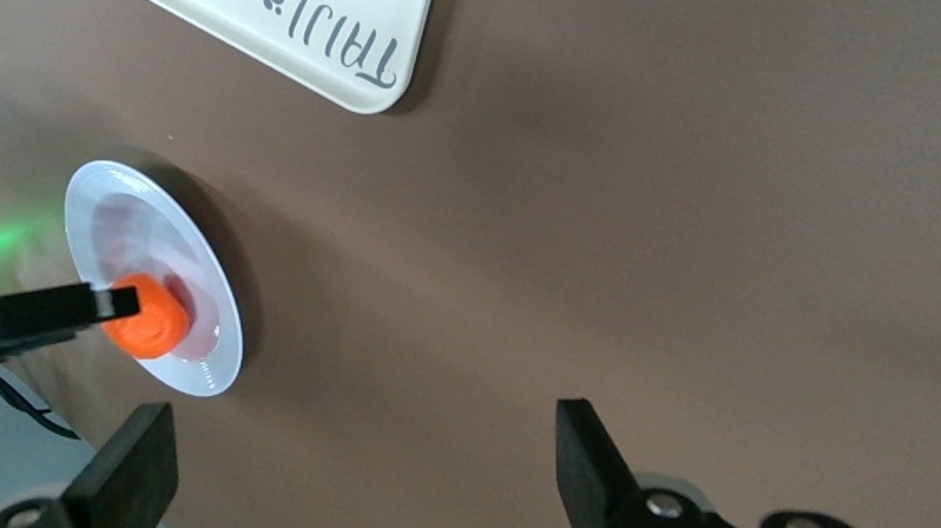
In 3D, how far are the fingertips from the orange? 43.4 cm
